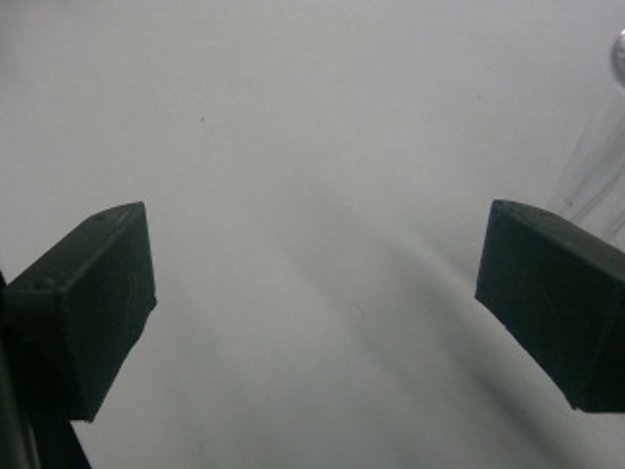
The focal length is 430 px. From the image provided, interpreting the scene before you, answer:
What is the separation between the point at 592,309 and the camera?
0.07 m

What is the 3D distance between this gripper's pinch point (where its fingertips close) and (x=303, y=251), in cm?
3.7

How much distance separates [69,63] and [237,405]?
0.21 metres

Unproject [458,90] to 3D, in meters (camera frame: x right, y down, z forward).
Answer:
(0.053, -0.052, 0.158)

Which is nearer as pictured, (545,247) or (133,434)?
(545,247)

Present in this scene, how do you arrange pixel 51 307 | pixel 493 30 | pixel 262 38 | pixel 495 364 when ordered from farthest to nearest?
pixel 262 38 > pixel 493 30 > pixel 495 364 > pixel 51 307

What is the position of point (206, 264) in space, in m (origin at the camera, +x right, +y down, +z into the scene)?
(-0.040, 0.011, 0.157)

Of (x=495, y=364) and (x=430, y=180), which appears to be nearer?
(x=495, y=364)

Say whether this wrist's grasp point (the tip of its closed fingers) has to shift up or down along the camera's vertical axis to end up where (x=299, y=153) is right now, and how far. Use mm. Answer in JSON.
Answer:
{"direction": "up", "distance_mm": 38}

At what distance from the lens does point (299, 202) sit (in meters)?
0.16

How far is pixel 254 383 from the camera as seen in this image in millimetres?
137

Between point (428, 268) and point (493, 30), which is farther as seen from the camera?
point (493, 30)

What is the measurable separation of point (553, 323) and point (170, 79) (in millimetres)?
187

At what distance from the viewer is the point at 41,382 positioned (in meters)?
0.07

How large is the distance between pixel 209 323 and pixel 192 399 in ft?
0.08

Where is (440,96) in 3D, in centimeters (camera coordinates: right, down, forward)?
(4.7, -5.1, 15.9)

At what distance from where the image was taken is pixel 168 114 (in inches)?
7.53

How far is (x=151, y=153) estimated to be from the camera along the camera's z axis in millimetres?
185

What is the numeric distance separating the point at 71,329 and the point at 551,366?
85mm

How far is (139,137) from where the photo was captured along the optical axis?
190 millimetres

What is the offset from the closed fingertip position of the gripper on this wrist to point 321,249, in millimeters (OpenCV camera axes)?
(1, -1, 35)

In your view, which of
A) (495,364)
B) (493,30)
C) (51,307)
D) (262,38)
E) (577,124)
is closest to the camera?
(51,307)

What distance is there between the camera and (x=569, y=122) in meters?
0.14

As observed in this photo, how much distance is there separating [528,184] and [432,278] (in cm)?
4.3

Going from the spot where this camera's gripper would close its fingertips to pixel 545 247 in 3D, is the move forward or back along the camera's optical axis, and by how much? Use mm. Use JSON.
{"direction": "back", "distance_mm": 31}

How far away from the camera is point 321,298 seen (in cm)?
14.2

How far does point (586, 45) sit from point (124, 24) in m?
0.22
